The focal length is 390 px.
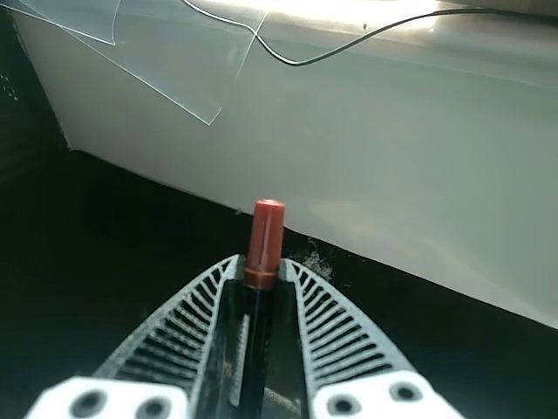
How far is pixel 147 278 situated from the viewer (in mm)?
465

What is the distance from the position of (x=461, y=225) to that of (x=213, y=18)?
29.8 cm

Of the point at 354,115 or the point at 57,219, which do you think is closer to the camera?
the point at 354,115

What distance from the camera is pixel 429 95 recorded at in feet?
0.984

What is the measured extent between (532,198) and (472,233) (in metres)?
0.069

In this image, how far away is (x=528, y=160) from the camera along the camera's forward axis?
296 millimetres

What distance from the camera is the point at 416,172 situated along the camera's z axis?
0.357m

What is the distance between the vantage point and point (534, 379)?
1.193 ft

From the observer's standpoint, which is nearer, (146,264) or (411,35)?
(411,35)

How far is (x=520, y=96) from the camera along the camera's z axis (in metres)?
0.269

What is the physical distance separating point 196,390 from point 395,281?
401 mm

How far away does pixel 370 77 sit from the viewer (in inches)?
12.33

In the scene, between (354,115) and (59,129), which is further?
(59,129)

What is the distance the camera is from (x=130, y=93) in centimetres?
50.1

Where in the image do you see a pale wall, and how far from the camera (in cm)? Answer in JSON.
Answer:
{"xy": [418, 175], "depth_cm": 35.8}

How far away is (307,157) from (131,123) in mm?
281

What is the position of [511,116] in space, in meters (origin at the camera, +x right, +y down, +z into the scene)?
(0.157, -0.066, 0.281)

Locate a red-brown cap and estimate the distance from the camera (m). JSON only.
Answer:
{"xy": [264, 238], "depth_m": 0.128}

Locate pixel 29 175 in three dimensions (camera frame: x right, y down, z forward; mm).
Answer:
(-418, -56, 631)
